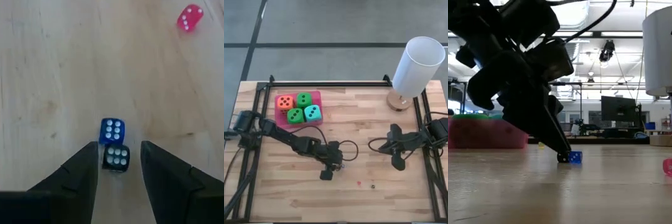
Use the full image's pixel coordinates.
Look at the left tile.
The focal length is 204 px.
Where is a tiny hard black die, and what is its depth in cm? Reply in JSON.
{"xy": [116, 157], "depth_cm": 10.5}
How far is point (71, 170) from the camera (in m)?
0.071
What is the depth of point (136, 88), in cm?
13.7
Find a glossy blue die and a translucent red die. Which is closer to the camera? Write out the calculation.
Glossy blue die: pixel (113, 130), depth ≈ 11.1 cm
Translucent red die: pixel (189, 18), depth ≈ 15.1 cm
Compare the depths: 11.1 < 15.1
Answer: glossy blue die
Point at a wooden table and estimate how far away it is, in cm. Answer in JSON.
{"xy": [26, 92], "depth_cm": 12.8}
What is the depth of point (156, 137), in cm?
12.6
